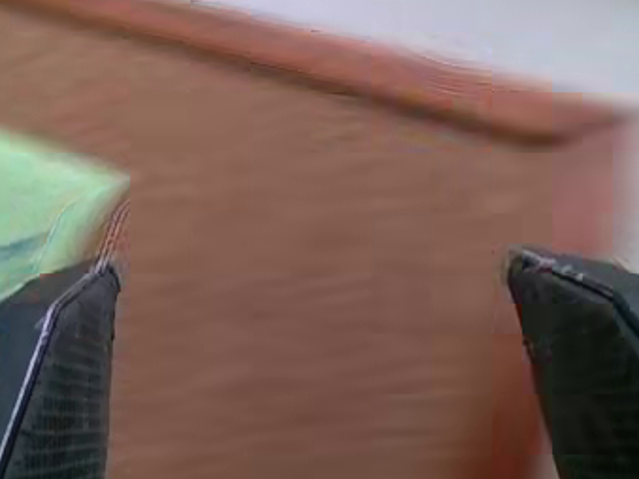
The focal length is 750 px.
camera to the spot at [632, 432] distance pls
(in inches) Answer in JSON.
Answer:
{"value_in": 2.9}
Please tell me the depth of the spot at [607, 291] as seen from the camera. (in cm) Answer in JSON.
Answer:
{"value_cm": 8.1}
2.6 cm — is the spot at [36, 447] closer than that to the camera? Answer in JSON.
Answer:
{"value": false}
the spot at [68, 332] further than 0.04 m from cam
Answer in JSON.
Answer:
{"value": true}
